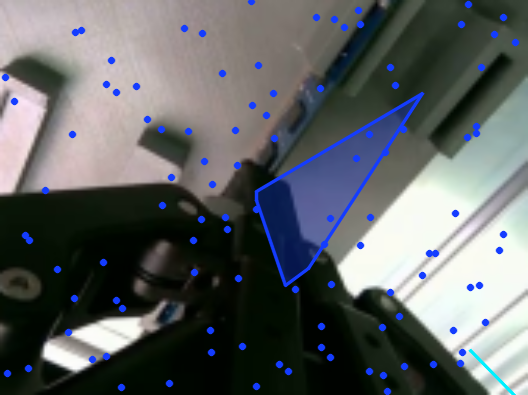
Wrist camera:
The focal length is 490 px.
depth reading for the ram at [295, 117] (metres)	0.155
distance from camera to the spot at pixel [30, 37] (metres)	0.152
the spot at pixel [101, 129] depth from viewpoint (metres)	0.167
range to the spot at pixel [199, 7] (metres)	0.150
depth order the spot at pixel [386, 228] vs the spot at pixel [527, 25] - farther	spot at pixel [386, 228]
